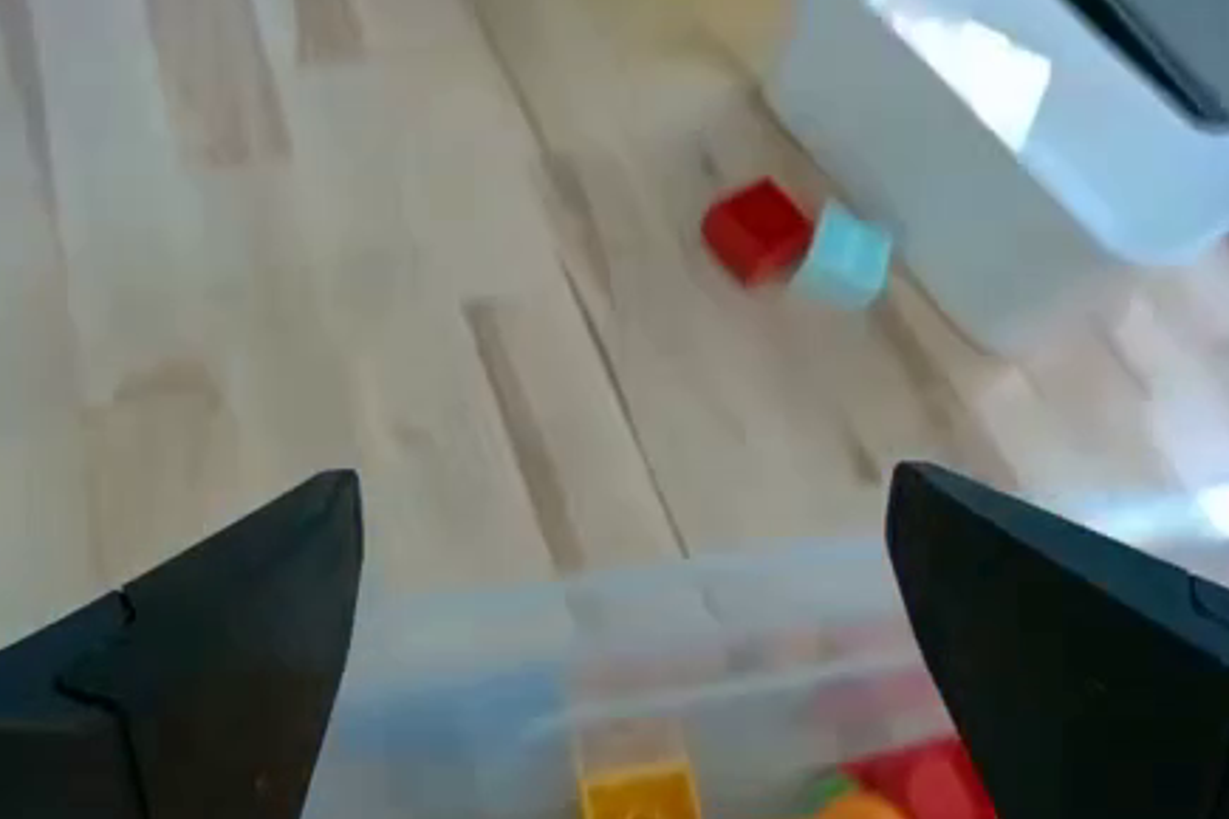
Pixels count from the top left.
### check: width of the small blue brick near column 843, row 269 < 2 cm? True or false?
False.

